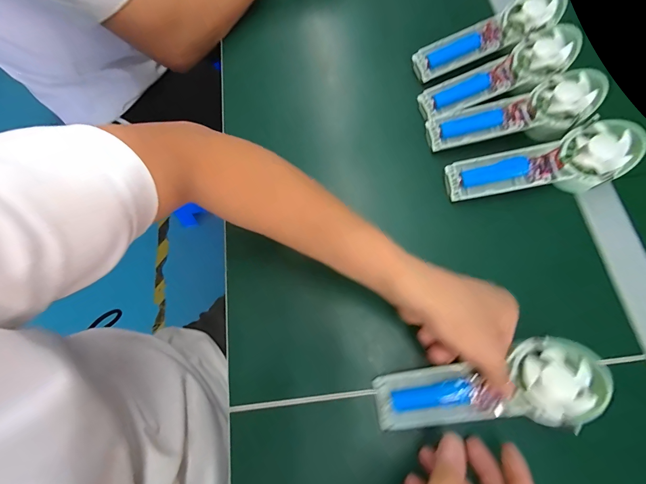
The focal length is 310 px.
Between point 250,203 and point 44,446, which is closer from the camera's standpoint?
point 44,446

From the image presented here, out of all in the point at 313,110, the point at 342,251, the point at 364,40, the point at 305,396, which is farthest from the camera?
the point at 313,110

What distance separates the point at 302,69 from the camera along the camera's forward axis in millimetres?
621

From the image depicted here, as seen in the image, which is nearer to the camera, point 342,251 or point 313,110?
point 342,251

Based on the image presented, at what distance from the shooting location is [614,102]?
12.63 inches

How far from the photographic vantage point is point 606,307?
0.336 metres

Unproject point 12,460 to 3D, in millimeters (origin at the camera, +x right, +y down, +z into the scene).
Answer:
(-139, 98, 140)

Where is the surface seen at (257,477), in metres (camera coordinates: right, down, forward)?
(-0.075, 0.270, 0.358)

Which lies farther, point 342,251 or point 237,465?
point 237,465

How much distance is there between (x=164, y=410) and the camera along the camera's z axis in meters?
0.313

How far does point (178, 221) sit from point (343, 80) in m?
0.786

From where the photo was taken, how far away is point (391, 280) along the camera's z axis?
24.9 cm

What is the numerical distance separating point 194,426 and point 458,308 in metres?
0.283

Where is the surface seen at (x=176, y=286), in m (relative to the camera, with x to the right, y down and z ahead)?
(-0.528, 0.161, 1.126)

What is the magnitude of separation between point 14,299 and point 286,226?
0.174 meters

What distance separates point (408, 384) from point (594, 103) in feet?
1.133

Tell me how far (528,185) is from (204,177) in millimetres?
322

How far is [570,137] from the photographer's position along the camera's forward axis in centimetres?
33.1

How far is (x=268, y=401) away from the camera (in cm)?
29.8

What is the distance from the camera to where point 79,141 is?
19.1cm

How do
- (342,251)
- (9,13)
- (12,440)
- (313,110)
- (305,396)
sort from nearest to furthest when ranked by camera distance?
(12,440), (342,251), (305,396), (9,13), (313,110)

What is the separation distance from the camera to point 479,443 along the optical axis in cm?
26.8

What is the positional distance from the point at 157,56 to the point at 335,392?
489 millimetres
